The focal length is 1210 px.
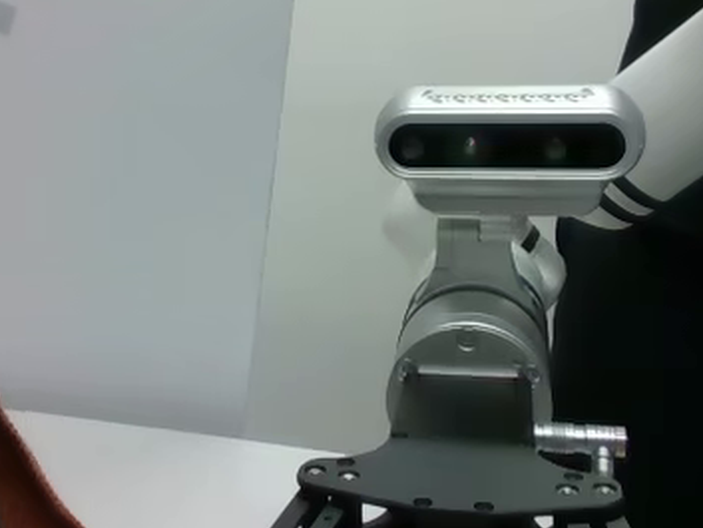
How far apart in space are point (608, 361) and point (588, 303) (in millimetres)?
47

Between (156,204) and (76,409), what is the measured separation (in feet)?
0.51

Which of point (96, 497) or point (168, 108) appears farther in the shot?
point (168, 108)

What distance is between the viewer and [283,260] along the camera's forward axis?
74.73 inches

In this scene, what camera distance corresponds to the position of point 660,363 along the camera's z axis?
928mm

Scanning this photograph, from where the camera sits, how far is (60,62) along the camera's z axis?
0.81 m

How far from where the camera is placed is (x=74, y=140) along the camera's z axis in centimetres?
82.2

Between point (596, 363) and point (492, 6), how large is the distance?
3.185 feet

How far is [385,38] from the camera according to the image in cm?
182.8

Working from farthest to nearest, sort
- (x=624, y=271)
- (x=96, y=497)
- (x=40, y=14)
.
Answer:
(x=624, y=271) → (x=40, y=14) → (x=96, y=497)

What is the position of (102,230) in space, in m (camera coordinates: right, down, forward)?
(-0.173, -0.023, 0.833)

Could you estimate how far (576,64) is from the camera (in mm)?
1844

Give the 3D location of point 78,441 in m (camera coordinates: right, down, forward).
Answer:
(-0.180, 0.117, 0.795)

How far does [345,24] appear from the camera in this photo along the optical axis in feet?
5.98

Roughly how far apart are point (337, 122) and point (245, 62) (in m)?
1.04

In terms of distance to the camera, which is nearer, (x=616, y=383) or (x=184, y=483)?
(x=184, y=483)

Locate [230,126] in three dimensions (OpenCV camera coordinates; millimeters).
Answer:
(-83, -94, 825)

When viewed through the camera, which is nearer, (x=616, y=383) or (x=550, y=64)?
(x=616, y=383)

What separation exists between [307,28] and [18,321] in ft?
3.52

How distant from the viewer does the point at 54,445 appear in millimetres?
781

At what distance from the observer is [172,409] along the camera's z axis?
0.85 metres

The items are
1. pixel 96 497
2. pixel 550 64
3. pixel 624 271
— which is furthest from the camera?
pixel 550 64

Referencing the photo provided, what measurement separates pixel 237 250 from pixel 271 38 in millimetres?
148
